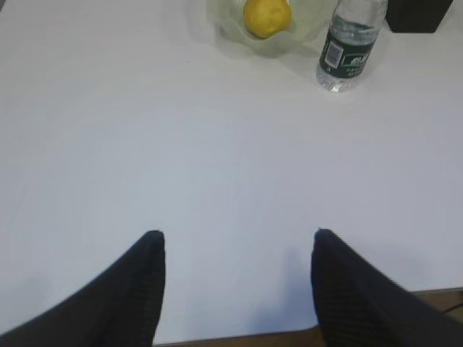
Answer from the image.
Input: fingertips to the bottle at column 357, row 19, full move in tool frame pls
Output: Right: 14.1 cm, up: 7.7 cm, forward: 34.5 cm
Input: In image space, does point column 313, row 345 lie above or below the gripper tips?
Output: Below
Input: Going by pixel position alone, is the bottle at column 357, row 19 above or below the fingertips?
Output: Above
